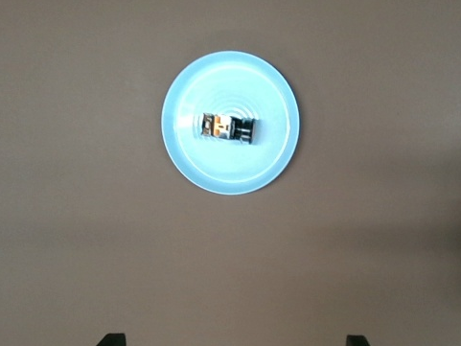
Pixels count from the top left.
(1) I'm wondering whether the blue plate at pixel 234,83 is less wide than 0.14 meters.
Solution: No.
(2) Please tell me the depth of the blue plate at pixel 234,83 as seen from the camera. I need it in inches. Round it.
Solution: About 19 inches.
